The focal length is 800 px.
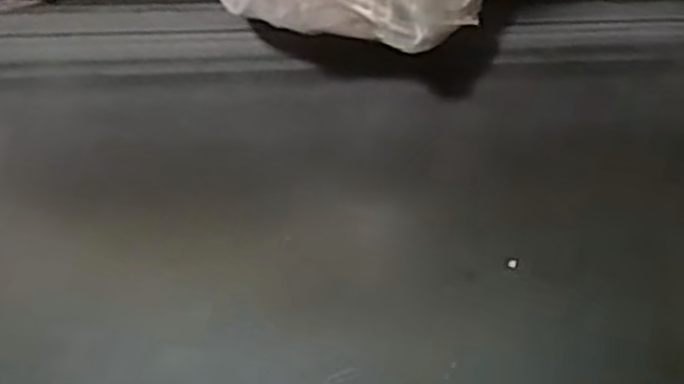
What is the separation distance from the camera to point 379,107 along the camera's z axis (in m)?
0.69

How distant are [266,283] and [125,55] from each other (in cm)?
28.4

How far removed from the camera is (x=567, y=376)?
543 millimetres

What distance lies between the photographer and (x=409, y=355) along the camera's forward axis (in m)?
0.57

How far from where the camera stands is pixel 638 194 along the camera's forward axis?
2.032 feet

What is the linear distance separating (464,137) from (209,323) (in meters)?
0.24

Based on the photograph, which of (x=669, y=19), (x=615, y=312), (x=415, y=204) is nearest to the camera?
(x=615, y=312)

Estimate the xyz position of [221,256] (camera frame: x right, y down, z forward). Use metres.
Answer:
(-0.088, 0.048, 0.635)

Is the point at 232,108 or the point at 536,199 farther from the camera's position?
the point at 232,108

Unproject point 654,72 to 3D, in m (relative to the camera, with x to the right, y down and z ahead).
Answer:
(0.283, -0.109, 0.683)

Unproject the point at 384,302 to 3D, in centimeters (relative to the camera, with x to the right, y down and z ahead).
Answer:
(3.3, 8.1, 59.9)

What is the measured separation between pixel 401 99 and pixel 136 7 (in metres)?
0.28

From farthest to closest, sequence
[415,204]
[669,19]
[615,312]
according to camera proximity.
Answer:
1. [669,19]
2. [415,204]
3. [615,312]

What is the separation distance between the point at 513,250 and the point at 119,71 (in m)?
0.40

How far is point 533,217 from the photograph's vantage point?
1.988 ft

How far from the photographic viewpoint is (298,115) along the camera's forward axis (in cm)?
70.6

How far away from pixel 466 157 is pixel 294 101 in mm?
165

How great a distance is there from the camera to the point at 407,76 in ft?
2.30

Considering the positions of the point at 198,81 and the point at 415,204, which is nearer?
the point at 415,204

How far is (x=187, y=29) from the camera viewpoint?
2.518 ft

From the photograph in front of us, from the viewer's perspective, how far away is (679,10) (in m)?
0.71

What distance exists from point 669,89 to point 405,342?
327mm

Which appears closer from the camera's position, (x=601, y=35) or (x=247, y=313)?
(x=247, y=313)
